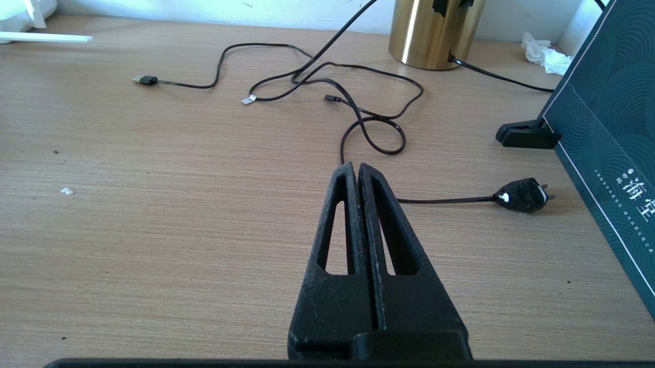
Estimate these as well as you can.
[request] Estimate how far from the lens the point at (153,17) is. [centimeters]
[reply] 57.1 centimeters, roughly.
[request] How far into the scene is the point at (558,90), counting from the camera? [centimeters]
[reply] Its depth is about 37.6 centimeters.
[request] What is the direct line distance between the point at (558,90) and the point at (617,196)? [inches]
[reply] approx 5.8 inches
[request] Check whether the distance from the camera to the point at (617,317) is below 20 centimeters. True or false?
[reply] False
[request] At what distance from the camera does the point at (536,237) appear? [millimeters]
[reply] Roughly 294 millimeters from the viewpoint.
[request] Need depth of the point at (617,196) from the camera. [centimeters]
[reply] Somewhere near 29.0 centimeters.
